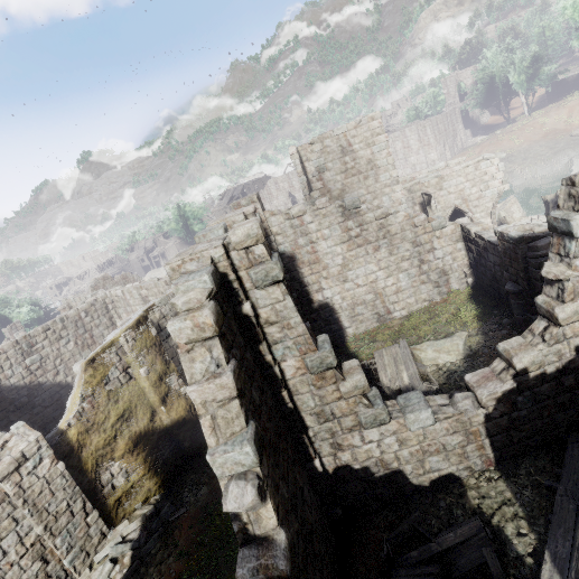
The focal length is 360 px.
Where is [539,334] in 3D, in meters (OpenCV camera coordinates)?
(6.04, 1.05, 8.66)

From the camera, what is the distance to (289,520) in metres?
6.49

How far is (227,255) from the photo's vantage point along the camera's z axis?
754cm

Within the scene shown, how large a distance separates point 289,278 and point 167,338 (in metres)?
6.04

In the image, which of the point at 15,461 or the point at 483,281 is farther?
the point at 483,281

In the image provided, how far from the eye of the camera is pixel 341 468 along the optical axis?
9461 mm

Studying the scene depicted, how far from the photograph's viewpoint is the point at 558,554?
23.7 feet

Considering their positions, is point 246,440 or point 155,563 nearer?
point 246,440

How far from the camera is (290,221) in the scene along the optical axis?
16598 mm

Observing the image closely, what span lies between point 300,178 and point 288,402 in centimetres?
1911

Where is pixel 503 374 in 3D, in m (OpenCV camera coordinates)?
(5.24, 2.05, 8.86)

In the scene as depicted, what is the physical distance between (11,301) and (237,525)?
73.2 metres

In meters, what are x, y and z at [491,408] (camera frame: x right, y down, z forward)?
(4.93, 2.86, 8.91)

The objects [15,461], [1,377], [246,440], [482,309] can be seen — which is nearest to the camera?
[246,440]

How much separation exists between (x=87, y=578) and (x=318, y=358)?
10.7 m

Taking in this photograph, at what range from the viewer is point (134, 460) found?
13.7 metres

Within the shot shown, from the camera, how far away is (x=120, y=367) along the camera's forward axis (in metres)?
13.6

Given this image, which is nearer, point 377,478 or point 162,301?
point 377,478

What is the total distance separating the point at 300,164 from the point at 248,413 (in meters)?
21.2

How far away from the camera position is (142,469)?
45.7ft

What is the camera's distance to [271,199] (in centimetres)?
6209

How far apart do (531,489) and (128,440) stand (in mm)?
12534

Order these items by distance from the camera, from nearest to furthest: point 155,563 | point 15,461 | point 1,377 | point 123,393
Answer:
1. point 15,461
2. point 155,563
3. point 123,393
4. point 1,377
